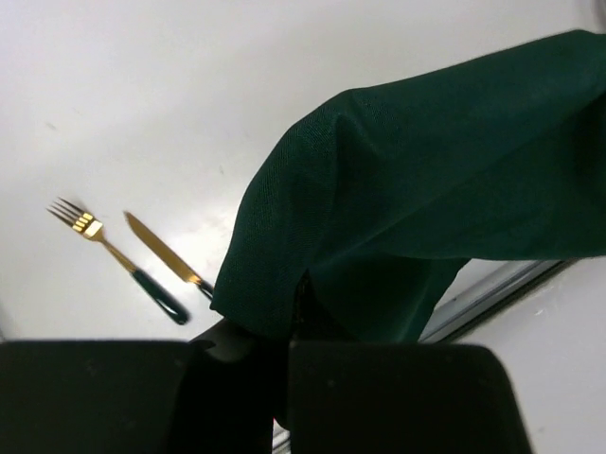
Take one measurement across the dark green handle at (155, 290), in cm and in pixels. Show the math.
True span ≈ 8.2 cm
Opposite edges: (135, 270), (186, 322)
Span in the image = sqrt((186 - 135)^2 + (322 - 270)^2) = 73 px
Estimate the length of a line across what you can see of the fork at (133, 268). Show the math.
True span ≈ 19.5 cm
Opposite edges: (57, 201), (189, 317)
Span in the image = sqrt((189 - 57)^2 + (317 - 201)^2) = 176 px
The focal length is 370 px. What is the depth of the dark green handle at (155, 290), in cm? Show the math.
Depth = focal length * true span / span in the image = 370 * 8.2 / 73 = 41.6 cm
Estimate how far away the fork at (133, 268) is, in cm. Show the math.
Depth = focal length * true span / span in the image = 370 * 19.5 / 176 = 41.0 cm
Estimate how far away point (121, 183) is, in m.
0.415
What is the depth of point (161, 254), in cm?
41.8
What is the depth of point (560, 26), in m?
0.438
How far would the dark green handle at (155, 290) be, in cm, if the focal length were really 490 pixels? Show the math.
Depth = focal length * true span / span in the image = 490 * 8.2 / 73 = 55.0 cm
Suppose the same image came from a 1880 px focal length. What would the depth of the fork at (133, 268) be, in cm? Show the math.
Depth = focal length * true span / span in the image = 1880 * 19.5 / 176 = 208.3 cm
